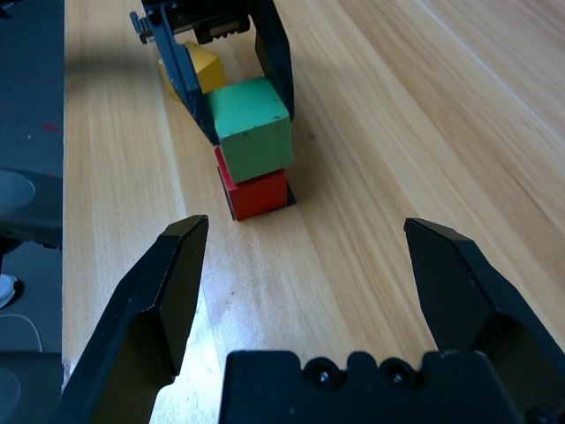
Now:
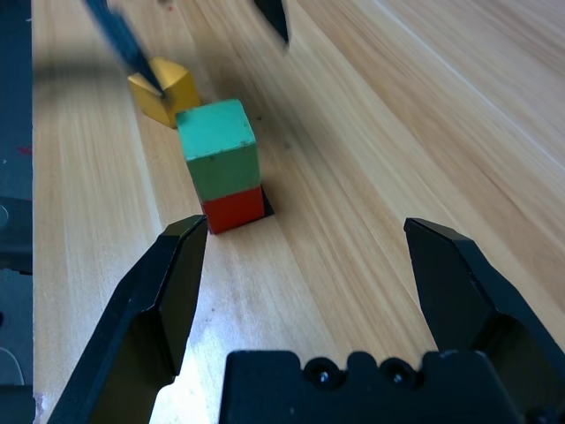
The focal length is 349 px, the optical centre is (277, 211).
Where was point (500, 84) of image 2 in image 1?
[534, 83]
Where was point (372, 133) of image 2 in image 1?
[397, 128]
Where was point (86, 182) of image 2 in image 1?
[114, 162]
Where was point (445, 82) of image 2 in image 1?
[475, 79]
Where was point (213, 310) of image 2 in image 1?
[232, 293]
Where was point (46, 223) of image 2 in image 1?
[75, 200]
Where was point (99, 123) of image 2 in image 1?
[127, 105]
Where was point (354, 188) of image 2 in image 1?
[377, 182]
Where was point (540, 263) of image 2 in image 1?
[562, 268]
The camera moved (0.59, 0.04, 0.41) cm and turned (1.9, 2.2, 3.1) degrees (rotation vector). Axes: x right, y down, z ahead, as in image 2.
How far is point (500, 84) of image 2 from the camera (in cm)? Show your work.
In image 1: (534, 83)
Lens distortion: small
Corrected for the turn = (534, 83) rotated by (-1.9, -2.2, -3.1) degrees = (504, 86)
Disparity in x = 504 - 500 = 4 px, too small to triangulate
Estimated depth ≈ 31.0 cm
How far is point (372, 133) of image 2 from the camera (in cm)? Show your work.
In image 1: (397, 128)
Lens distortion: small
Corrected for the turn = (397, 128) rotated by (-1.9, -2.2, -3.1) degrees = (377, 135)
Disparity in x = 377 - 372 = 5 px, too small to triangulate
Estimated depth ≈ 28.8 cm
